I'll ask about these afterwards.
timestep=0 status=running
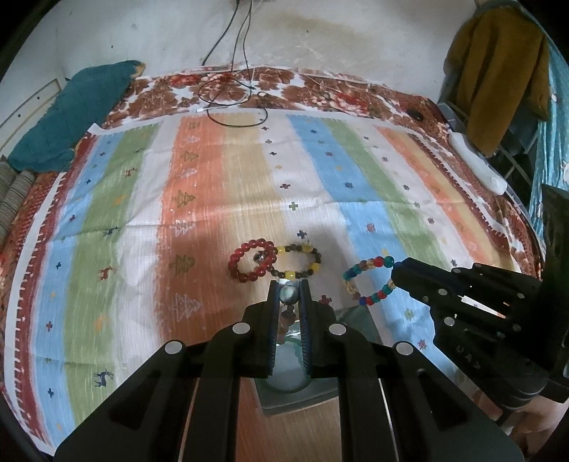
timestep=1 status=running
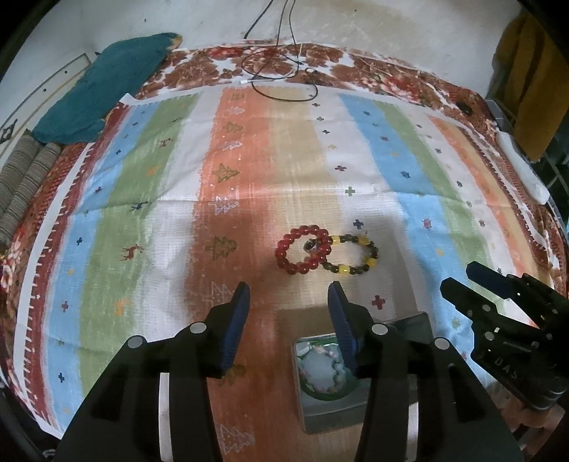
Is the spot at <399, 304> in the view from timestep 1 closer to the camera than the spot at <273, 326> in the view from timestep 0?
No.
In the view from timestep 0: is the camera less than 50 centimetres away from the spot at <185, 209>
Yes.
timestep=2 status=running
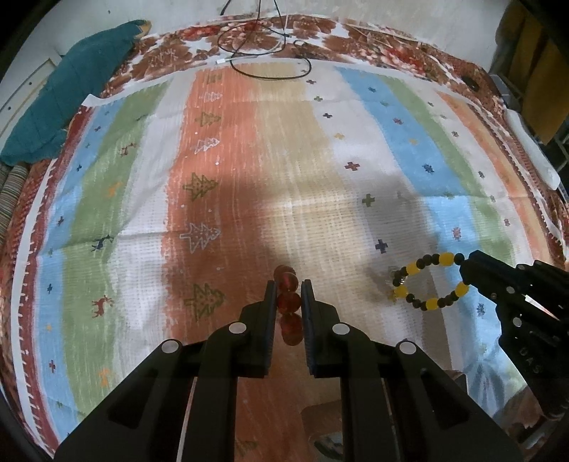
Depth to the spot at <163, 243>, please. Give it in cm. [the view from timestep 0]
30
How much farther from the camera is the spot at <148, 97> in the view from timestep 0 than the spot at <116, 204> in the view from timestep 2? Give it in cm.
35
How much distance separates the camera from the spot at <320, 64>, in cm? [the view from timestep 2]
40
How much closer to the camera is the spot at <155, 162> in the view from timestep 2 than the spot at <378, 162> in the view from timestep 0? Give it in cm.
30
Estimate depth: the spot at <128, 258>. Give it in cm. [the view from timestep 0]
27
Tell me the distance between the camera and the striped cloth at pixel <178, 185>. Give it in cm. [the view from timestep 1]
31
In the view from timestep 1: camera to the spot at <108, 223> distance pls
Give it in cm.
27
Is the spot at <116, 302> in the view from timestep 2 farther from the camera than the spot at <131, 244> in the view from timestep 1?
No.
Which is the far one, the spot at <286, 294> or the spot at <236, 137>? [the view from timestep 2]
spot at <236, 137>
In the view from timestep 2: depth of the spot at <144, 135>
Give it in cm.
28
